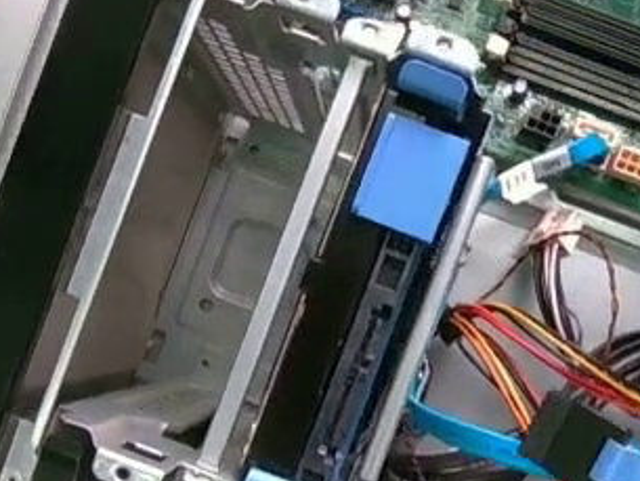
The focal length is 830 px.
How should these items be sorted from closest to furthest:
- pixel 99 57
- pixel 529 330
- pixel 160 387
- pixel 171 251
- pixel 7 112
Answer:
pixel 99 57
pixel 529 330
pixel 160 387
pixel 171 251
pixel 7 112

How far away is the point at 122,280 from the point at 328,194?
10.5 cm

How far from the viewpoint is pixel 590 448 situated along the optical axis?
140 mm

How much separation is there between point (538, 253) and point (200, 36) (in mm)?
158

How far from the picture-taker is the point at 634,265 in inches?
13.51

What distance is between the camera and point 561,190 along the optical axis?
347 millimetres

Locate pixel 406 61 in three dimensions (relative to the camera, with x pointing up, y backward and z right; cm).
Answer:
(4.3, -20.5, 2.1)

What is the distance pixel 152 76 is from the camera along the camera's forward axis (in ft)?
0.649

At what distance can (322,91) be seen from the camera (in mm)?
266

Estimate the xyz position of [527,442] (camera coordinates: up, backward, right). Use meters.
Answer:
(-0.037, -0.147, 0.038)

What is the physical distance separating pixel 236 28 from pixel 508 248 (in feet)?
0.547

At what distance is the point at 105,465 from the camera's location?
0.200 metres

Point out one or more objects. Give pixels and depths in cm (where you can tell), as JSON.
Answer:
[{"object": "blue data cable", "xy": [613, 461]}, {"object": "disk", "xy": [391, 269], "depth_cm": 20.6}]

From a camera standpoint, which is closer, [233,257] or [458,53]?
[458,53]

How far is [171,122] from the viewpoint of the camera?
11.20 inches

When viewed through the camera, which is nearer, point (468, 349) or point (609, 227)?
point (468, 349)

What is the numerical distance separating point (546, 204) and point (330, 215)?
16.8 centimetres

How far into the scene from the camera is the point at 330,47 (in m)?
0.222
